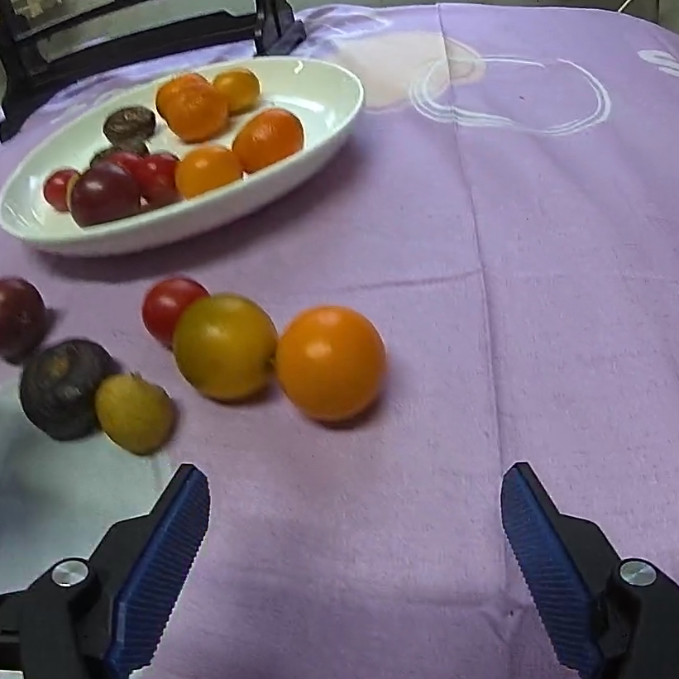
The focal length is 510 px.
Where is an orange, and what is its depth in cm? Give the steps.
Location: (328, 353)
Endpoints: (330, 306), (330, 422)
Span in the image = 422 - 306 = 116 px
Actual span ≈ 3.8 cm
Depth = focal length · actual span / span in the image = 510 · 3.8 / 116 = 16.7 cm
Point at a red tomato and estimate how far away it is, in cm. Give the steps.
Location: (168, 297)
Endpoints: (149, 331), (189, 278)
Span in the image = √((189 - 149)² + (331 - 278)²) = 66 px
Actual span ≈ 2.8 cm
Depth = focal length · actual span / span in the image = 510 · 2.8 / 66 = 21.6 cm
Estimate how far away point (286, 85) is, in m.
0.363
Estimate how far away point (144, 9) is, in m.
0.961
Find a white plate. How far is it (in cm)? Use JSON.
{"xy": [319, 92], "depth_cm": 34.0}
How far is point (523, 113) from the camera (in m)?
0.303
